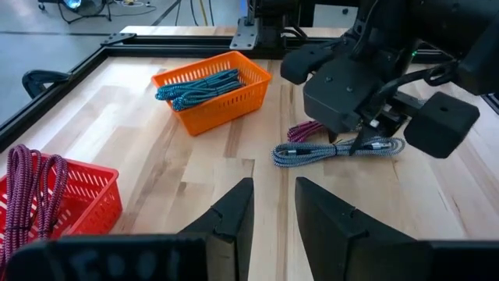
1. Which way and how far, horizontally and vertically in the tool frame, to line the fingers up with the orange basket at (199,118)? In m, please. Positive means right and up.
-0.082, -0.031
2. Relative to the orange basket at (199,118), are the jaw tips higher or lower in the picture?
lower
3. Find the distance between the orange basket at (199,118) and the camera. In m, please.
0.345
